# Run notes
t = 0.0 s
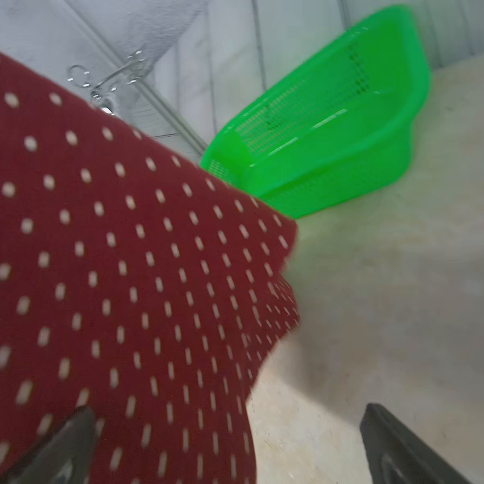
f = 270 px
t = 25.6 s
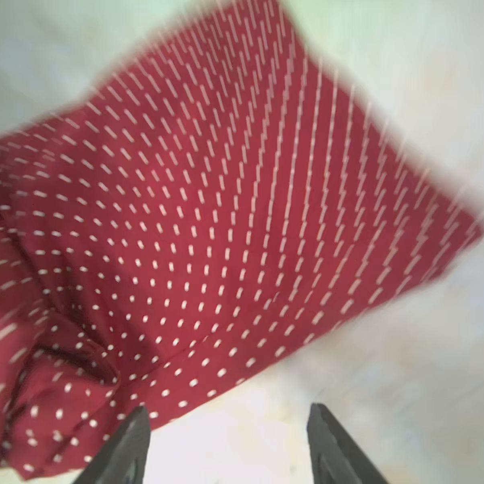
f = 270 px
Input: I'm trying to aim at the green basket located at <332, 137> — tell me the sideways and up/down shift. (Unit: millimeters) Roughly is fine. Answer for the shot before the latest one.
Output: 155 mm to the right / 43 mm up
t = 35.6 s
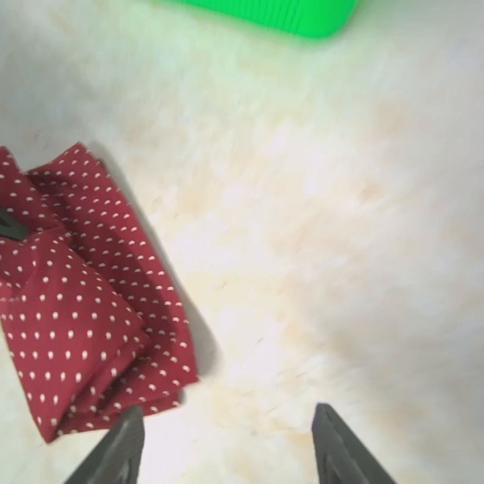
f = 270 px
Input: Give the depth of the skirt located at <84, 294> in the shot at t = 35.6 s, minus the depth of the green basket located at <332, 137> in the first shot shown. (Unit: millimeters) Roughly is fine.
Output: -229 mm
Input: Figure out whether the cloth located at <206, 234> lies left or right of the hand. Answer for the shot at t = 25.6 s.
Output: left
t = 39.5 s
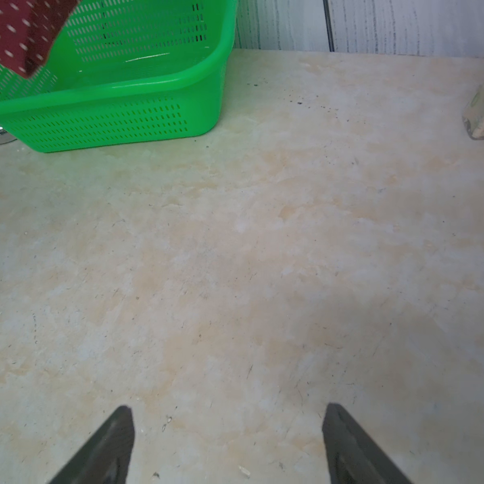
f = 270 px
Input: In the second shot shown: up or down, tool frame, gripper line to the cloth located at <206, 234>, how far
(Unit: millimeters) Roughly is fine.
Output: 13 mm up
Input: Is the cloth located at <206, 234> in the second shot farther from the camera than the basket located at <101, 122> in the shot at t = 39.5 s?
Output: no
